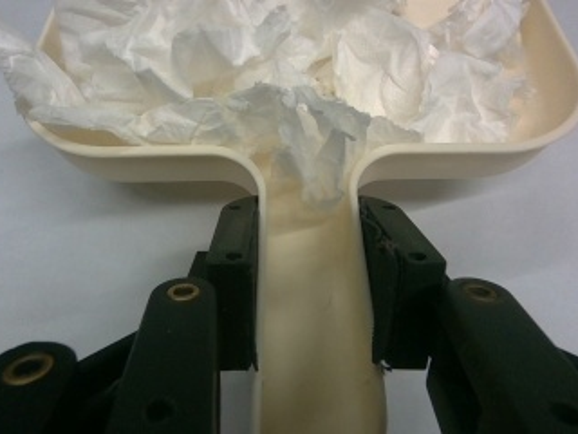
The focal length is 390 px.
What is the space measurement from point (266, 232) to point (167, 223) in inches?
2.60

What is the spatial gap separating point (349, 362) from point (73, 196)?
129 mm

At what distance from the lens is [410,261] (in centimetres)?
7.0

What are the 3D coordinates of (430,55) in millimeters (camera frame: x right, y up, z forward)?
(45, 51, 126)

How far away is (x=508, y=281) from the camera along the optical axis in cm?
13.5

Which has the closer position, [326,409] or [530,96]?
[326,409]

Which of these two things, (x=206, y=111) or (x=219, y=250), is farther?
(x=206, y=111)

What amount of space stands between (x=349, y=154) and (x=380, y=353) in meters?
0.049

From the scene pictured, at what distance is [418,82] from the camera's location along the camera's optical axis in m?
0.121

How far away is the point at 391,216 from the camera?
8.7 cm

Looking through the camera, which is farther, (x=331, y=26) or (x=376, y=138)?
(x=331, y=26)

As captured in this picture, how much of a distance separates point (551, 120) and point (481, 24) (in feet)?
0.149

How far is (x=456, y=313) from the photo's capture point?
0.206 ft

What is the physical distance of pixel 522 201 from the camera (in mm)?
153

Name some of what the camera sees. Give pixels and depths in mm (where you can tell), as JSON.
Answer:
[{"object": "dustpan", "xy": [313, 299], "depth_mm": 90}, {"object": "crumpled tissue", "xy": [268, 82]}]

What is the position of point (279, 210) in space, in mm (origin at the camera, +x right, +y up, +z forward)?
(-3, 2, 101)

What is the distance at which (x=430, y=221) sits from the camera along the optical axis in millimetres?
148

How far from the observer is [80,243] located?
14.2 centimetres
